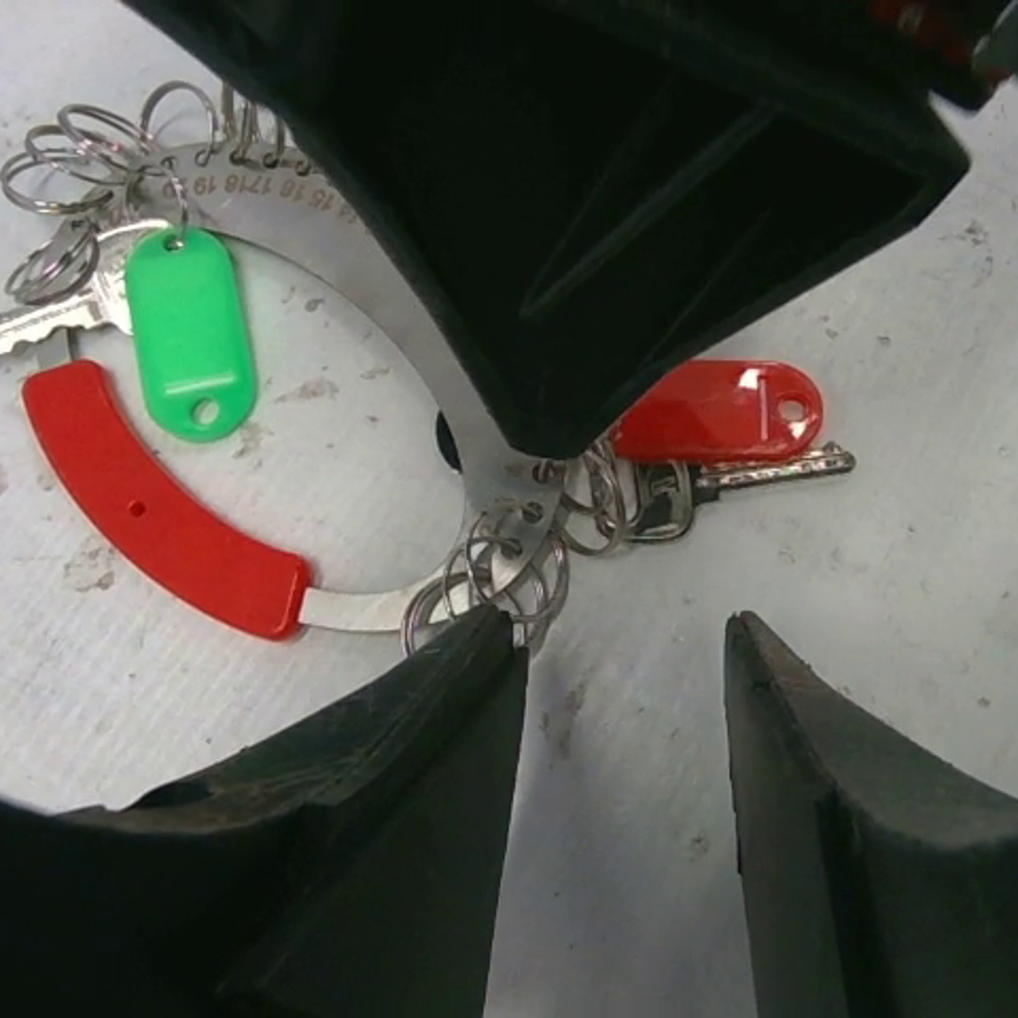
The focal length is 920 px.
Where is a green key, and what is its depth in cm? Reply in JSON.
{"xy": [194, 350], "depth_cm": 19.1}
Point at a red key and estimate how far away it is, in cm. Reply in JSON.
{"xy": [730, 412], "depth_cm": 18.5}
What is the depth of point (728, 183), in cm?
10.3
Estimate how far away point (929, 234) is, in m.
0.200
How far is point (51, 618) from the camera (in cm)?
18.1
